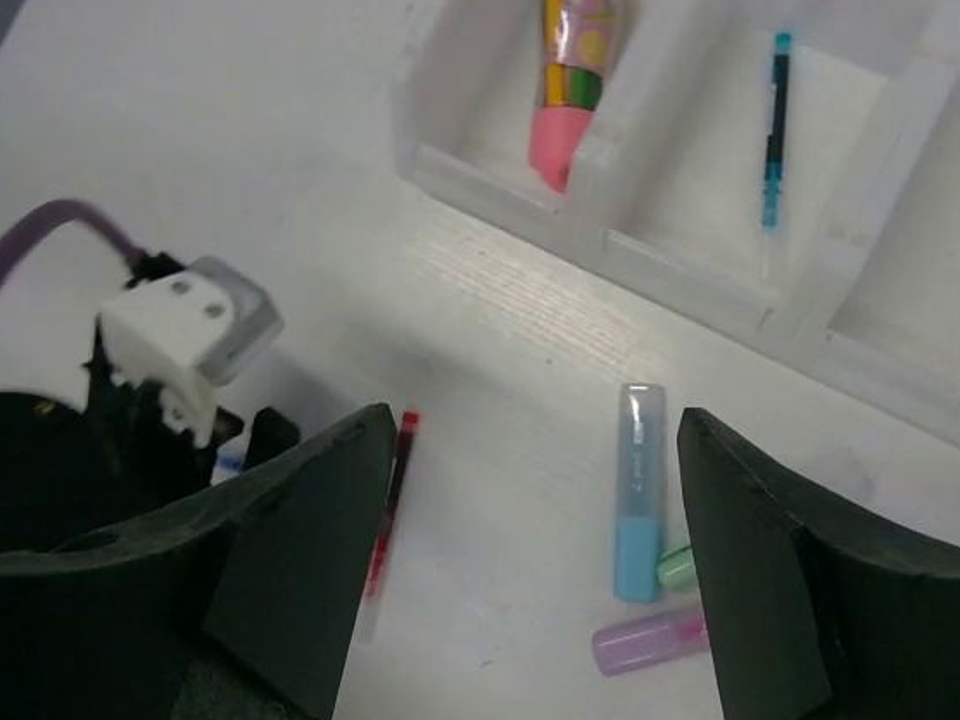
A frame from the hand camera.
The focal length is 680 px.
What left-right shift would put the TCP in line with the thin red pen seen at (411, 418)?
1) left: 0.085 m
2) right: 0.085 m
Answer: 1
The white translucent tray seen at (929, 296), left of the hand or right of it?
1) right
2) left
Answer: 1
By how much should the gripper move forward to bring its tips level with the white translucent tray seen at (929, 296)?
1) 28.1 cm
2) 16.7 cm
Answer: 2
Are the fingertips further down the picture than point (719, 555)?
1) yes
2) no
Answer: 2
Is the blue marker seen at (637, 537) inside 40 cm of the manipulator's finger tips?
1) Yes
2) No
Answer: 1
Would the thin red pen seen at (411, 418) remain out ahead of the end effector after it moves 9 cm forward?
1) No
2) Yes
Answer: 2
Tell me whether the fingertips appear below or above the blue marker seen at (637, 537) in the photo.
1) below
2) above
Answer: 2
